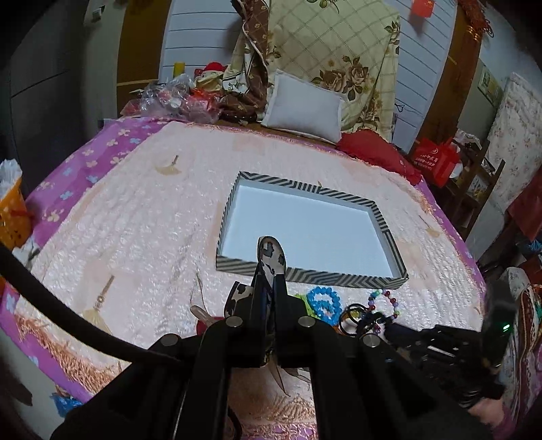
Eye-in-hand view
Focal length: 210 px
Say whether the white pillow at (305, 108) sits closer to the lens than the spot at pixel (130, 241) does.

Nope.

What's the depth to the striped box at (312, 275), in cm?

Approximately 28.6 centimetres.

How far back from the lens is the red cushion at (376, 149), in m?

Approximately 0.783 metres.

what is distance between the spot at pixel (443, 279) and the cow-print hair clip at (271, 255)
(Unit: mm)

Approximately 510 millimetres.

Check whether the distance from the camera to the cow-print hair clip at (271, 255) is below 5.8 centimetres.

Nope.

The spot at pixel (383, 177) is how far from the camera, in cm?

Approximately 67.8 centimetres.

